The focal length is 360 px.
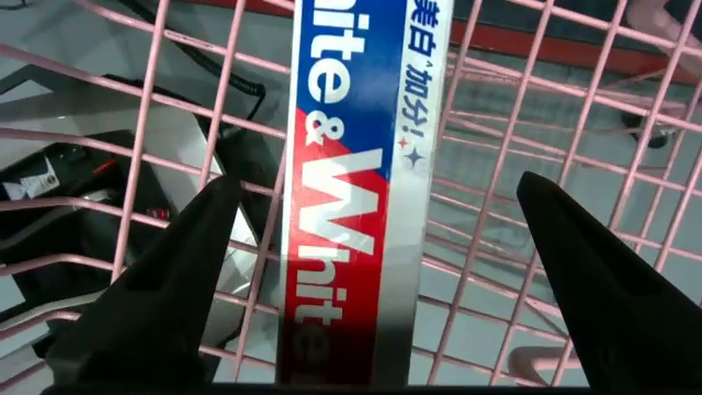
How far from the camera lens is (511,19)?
596 millimetres

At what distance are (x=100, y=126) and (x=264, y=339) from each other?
47.9 centimetres

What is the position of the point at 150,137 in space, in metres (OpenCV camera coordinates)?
(-0.283, -0.088, 0.508)

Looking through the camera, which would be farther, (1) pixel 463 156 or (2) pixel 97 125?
(1) pixel 463 156

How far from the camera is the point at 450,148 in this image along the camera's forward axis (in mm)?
721

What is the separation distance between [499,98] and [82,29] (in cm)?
85.0

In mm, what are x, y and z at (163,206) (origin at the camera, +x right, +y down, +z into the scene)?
(-270, 11, 520)

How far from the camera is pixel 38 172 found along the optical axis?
22.63 inches

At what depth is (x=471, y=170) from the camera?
0.724 m

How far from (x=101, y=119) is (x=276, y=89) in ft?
1.041

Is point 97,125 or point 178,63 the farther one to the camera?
point 178,63

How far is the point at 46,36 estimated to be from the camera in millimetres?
740

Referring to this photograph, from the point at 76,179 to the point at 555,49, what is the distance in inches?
33.27

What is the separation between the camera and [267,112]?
722mm

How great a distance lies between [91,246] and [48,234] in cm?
5.9

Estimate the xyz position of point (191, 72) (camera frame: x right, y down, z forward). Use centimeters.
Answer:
(-28.2, -22.6, 63.6)

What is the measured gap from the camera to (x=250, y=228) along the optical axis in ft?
1.684

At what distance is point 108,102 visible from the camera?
0.508m

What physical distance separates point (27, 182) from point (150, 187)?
242 millimetres

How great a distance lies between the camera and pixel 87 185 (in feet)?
1.847
